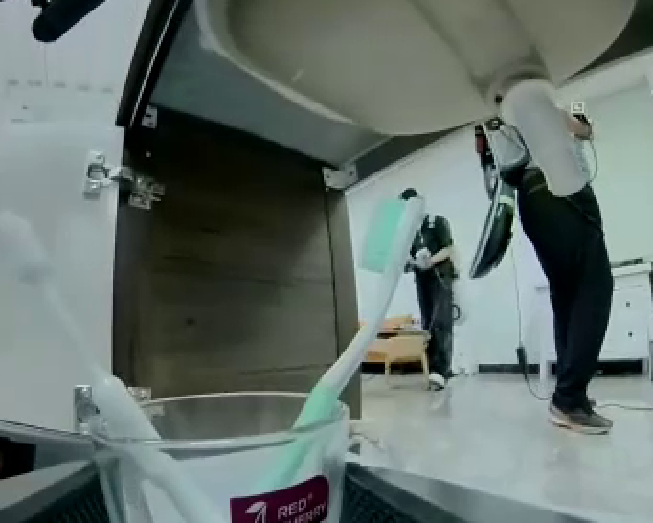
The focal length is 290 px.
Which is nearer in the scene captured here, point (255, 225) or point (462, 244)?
point (255, 225)

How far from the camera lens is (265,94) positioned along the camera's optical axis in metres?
0.436

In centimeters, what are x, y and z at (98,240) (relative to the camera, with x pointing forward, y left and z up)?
(26.9, 25.5, 3.7)

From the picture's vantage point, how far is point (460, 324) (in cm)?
325.4

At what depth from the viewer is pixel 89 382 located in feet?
0.705

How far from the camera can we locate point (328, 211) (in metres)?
0.603

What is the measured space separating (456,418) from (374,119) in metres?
1.408

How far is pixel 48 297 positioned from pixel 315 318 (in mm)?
403

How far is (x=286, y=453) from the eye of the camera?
0.182ft

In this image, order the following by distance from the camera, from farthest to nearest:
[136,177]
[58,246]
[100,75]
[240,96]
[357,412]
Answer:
1. [100,75]
2. [357,412]
3. [240,96]
4. [136,177]
5. [58,246]

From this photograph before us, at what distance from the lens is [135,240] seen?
312 mm

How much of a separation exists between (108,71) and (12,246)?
2.837 meters

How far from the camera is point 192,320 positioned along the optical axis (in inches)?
13.40

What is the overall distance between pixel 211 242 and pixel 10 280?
0.875 ft

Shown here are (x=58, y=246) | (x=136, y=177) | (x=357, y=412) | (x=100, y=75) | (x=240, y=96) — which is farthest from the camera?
(x=100, y=75)

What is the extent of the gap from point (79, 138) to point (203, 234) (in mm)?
217

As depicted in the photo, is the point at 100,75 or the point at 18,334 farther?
the point at 100,75

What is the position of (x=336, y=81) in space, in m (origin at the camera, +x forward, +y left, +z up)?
(0.320, -0.021, 0.198)

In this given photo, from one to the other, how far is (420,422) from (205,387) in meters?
1.232

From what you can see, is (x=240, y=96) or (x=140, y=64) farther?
(x=240, y=96)

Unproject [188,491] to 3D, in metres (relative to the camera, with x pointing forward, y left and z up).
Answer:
(0.045, 0.026, -0.049)

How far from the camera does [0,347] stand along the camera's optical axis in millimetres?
161

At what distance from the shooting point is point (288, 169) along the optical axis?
55.8cm
